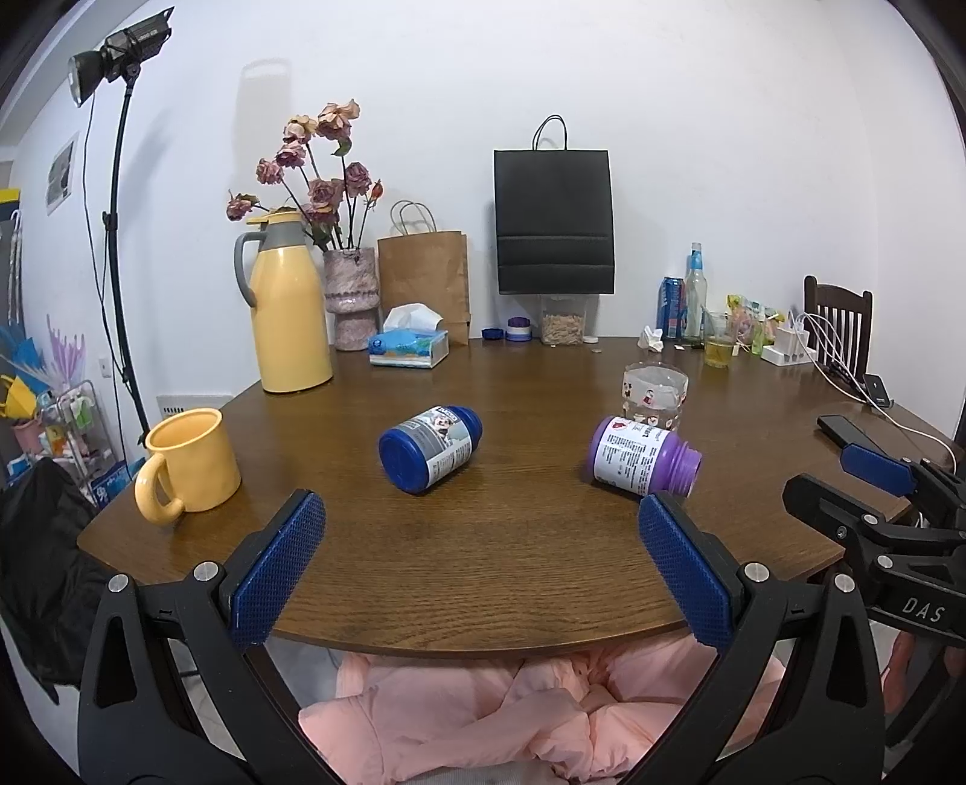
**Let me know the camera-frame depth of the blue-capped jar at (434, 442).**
around 33.1 cm

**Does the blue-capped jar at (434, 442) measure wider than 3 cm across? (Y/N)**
Y

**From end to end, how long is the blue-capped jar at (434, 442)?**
around 10.6 cm

